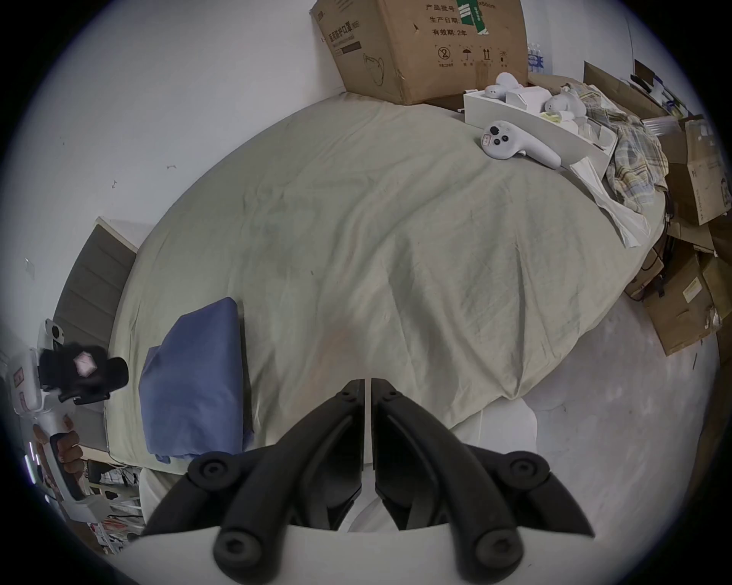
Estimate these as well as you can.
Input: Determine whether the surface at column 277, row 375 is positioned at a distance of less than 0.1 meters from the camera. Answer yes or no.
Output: no
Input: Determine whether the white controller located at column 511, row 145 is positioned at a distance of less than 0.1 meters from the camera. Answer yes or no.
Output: no
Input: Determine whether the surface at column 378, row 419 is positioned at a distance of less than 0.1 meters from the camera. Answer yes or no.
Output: yes
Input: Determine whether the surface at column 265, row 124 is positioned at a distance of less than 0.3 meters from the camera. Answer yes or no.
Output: no
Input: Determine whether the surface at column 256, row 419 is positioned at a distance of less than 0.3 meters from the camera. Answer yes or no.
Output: yes
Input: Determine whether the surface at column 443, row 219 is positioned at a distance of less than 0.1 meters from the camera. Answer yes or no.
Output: no
